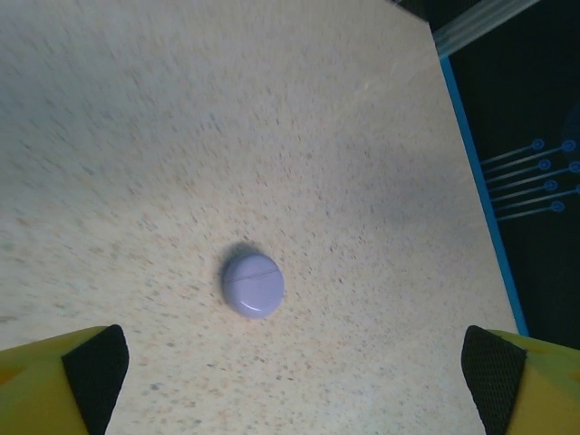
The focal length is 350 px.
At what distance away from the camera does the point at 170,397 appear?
0.737ft

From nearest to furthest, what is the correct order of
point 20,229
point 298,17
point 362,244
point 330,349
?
point 20,229 → point 330,349 → point 362,244 → point 298,17

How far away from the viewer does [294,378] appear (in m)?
0.28

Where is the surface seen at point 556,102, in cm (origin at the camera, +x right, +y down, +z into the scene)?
(44.1, -18.9, 57.6)

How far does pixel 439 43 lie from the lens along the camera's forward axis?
2.256ft

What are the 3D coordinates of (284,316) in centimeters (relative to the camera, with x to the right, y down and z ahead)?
(-0.5, 8.3, 29.4)

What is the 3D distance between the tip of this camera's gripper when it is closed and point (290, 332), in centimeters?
21.1

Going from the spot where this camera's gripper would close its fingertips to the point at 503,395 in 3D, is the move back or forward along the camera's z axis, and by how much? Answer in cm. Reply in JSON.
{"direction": "back", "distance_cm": 1.7}

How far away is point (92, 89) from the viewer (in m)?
0.24

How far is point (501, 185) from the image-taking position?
64.5 cm

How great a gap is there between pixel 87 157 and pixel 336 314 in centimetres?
24.3

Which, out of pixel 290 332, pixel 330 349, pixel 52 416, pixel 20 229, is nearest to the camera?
pixel 52 416

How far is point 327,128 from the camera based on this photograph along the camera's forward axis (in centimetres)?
39.1

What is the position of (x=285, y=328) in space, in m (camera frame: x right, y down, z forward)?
(-0.004, 0.092, 0.292)

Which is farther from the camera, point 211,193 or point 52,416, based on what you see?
point 211,193

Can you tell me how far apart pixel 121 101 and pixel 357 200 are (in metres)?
0.25

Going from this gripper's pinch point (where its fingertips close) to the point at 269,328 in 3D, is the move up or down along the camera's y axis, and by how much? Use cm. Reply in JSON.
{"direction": "down", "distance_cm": 5.5}

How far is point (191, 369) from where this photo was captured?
0.777 feet

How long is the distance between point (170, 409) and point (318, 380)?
0.13 metres

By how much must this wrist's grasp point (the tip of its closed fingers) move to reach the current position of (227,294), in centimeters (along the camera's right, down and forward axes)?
(-4.6, 2.2, 16.3)

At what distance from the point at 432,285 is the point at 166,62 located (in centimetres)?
39.0

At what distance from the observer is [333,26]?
451 mm

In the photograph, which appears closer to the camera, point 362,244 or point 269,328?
point 269,328

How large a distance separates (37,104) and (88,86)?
0.04m

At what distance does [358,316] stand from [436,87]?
45.4 centimetres

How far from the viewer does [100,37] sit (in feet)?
0.83
